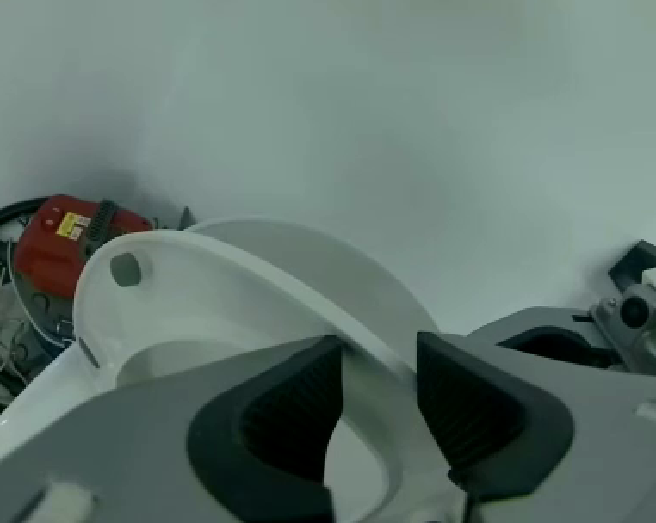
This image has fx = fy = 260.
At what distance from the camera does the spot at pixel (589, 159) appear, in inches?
11.0 in
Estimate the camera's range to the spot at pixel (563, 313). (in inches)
5.0 in
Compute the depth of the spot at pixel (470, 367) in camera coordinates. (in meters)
0.070 m
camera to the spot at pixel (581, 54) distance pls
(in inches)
8.4 in
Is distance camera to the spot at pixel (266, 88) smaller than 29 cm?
Nope
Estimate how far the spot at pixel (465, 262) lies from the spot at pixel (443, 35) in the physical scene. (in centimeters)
41.9 cm
